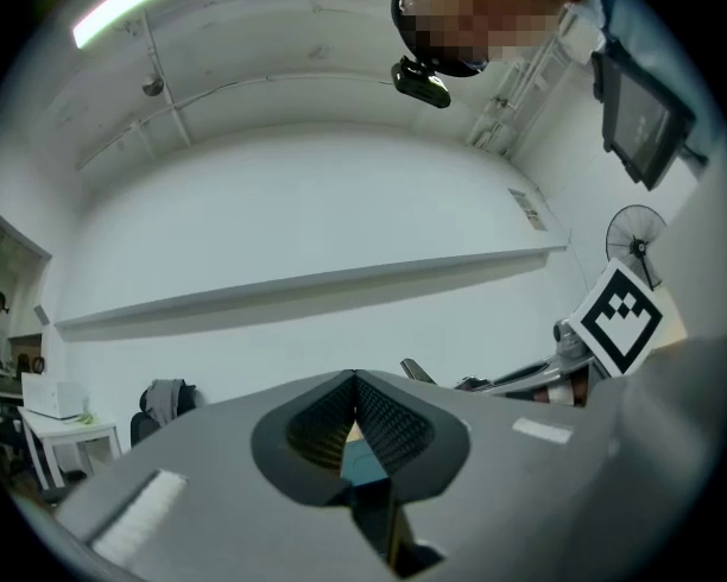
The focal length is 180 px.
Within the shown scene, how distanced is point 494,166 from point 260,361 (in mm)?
3053

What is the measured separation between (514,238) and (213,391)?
90.08 inches

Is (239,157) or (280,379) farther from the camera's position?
(239,157)

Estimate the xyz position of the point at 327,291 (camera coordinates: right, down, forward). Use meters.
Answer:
(-0.196, 0.003, 0.953)

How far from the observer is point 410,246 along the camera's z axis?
948mm

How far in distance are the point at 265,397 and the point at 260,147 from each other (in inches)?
69.21

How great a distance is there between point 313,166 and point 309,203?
0.384 metres

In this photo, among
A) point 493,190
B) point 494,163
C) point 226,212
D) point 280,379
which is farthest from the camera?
point 494,163

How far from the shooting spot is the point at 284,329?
84.6cm

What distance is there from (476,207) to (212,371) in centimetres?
207.3

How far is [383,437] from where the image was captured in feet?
0.270

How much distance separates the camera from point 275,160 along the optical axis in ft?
3.422

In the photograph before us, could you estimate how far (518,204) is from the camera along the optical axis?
4.797 feet

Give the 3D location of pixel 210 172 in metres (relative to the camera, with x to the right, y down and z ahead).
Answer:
(-1.133, -0.880, 0.930)

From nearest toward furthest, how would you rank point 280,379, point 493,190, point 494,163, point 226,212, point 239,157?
1. point 280,379
2. point 226,212
3. point 239,157
4. point 493,190
5. point 494,163

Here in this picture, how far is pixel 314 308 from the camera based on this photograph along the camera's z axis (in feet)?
2.983

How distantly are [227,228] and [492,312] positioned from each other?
1.740 metres

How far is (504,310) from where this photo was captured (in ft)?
3.688

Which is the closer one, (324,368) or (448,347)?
(324,368)

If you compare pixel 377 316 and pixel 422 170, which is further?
pixel 422 170

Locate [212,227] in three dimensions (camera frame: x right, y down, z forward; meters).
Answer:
(-0.852, -0.357, 0.793)

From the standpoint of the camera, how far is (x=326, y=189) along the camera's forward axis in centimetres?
100.3

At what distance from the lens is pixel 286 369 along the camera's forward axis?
2.565ft
